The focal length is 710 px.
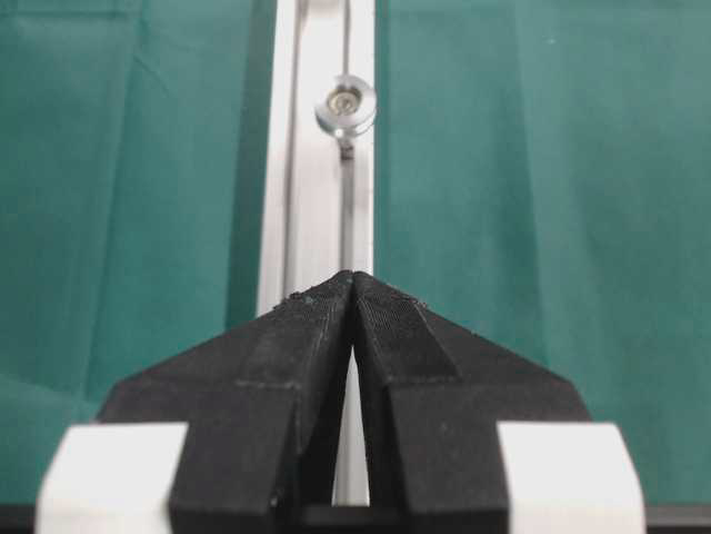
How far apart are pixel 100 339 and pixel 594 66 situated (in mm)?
336

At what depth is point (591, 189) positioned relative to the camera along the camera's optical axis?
40.6cm

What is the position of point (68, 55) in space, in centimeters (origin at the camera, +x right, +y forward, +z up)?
(-17.5, 44.8, 13.2)

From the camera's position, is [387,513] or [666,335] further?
[666,335]

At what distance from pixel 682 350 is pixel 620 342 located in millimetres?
33

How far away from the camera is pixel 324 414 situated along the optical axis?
0.301 ft

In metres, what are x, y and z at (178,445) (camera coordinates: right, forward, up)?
(-0.013, 0.056, -0.014)

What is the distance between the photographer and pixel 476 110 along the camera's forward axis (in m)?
0.42

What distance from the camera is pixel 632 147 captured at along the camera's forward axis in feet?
1.37

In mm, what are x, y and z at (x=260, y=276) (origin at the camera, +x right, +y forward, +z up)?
(-44, 382, -8)

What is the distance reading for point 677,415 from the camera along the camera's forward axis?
0.36 meters

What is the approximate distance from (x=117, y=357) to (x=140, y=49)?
0.652 ft

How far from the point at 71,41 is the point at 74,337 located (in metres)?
0.20

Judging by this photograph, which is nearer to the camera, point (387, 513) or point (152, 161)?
point (387, 513)

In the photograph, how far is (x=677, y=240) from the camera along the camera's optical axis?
0.39m

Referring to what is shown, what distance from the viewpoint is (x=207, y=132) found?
42.3 cm

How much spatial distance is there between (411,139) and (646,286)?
0.15 metres

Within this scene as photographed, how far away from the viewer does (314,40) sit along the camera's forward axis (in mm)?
437

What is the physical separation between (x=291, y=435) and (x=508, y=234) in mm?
349

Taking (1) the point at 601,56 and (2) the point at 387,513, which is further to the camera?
(1) the point at 601,56

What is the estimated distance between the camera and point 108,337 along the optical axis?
379 mm
